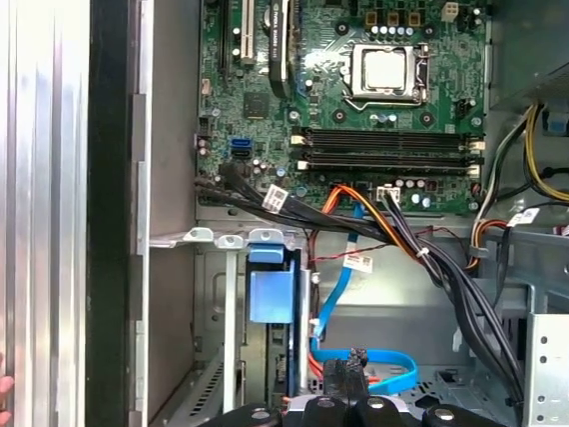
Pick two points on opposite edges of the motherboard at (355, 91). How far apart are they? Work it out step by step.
Physical size: about 24.1 cm
Edge pixels: (201, 87), (483, 95)
Size in the image = sqrt((483 - 201)^2 + (95 - 87)^2) = 282 px
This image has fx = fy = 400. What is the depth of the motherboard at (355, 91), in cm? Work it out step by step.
Distance from the camera = focal length * physical size / size in the image = 400 * 24.1 / 282 = 34.2 cm
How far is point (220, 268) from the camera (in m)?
0.354
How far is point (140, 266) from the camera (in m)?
0.187
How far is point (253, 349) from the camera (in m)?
0.205
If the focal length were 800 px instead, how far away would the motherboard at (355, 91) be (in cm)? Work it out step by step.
Distance from the camera = focal length * physical size / size in the image = 800 * 24.1 / 282 = 68.4 cm
